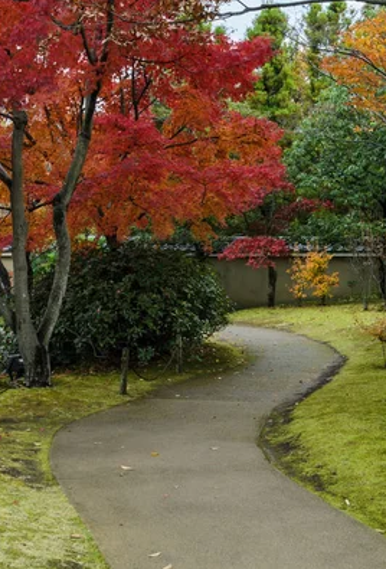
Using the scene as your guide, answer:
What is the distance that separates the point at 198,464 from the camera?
6.26m

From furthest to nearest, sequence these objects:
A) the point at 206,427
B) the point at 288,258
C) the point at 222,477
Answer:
1. the point at 288,258
2. the point at 206,427
3. the point at 222,477

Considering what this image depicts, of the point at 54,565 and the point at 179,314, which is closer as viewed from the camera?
the point at 54,565

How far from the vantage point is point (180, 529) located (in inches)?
184

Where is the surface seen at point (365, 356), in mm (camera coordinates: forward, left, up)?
(12366, -2878, -1199)

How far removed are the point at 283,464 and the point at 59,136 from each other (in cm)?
661

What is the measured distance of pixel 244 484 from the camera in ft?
18.5

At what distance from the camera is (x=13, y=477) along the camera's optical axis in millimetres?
5747

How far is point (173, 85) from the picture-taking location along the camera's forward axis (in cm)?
1030

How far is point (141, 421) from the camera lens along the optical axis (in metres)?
8.11

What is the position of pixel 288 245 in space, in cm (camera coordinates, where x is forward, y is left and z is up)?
(2229, -291, 118)

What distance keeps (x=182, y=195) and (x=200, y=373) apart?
9.42ft

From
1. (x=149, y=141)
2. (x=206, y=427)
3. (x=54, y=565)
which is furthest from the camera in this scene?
(x=149, y=141)

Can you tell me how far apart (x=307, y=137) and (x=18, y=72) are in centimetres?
1349

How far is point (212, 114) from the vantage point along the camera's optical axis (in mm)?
10211

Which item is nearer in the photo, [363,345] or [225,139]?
[225,139]

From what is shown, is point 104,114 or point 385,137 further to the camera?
point 385,137

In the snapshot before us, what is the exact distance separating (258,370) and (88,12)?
21.5ft

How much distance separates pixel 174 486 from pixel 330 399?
3.49m

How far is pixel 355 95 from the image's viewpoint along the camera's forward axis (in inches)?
724

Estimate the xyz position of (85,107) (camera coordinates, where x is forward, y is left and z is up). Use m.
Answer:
(9.99, 1.47, 2.42)

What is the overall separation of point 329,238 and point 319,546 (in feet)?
57.7

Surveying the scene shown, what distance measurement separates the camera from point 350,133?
19422mm
